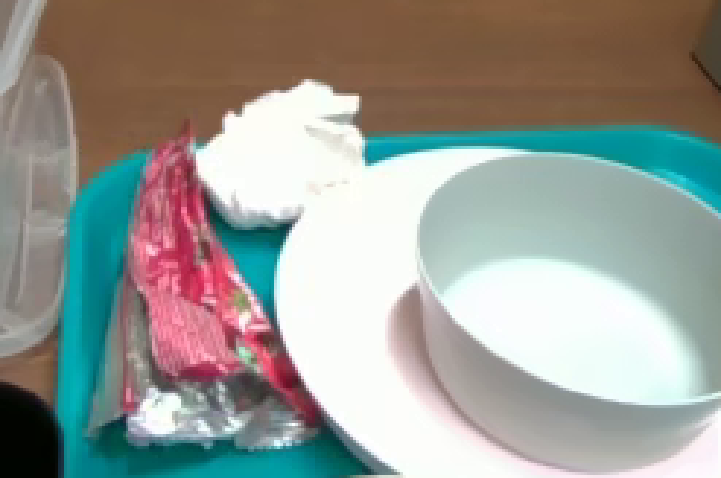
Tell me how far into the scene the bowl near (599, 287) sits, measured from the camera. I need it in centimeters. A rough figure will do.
36 cm
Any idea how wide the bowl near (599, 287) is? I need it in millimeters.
116 mm
